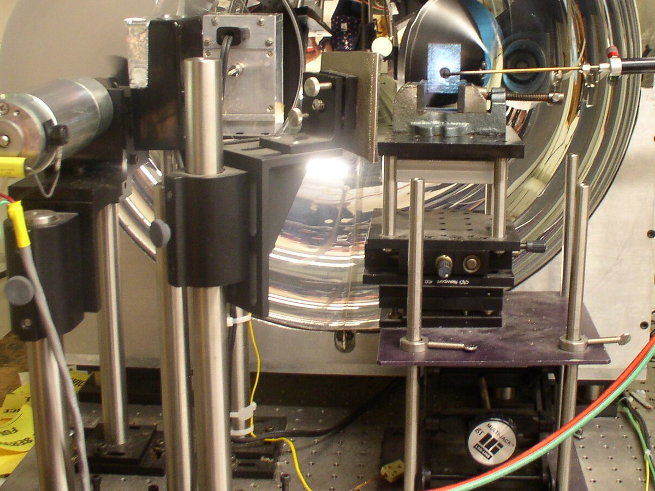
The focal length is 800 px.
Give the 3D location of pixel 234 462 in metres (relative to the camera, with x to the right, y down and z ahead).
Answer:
(-0.14, 0.33, 1.26)

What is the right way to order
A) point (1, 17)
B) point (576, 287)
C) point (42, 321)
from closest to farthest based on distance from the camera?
point (42, 321) < point (576, 287) < point (1, 17)

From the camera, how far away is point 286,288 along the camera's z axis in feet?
4.42

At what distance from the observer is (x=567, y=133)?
134cm

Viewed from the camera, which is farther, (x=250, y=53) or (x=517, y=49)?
(x=517, y=49)

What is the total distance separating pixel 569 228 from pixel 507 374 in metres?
0.25

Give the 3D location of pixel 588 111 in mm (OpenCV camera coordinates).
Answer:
(436, -224, 1302)

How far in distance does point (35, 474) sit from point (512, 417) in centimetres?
71

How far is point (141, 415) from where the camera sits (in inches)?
56.3

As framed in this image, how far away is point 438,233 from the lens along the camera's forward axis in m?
1.19

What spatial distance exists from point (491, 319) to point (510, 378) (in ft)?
0.35

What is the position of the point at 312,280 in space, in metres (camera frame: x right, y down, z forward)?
(-0.02, 0.06, 1.39)

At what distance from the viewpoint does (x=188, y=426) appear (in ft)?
3.36

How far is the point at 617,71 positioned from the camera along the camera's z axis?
3.46ft

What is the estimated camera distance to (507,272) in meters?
1.17

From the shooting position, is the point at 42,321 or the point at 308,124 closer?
the point at 42,321

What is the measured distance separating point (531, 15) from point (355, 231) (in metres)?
0.49

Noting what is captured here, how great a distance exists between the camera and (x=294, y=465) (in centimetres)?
128

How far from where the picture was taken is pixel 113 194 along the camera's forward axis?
2.74 feet

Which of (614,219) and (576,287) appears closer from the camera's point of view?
(576,287)

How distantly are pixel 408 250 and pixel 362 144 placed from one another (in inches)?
9.9

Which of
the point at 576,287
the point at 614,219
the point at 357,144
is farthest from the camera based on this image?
the point at 614,219

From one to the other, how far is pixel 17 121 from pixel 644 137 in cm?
96
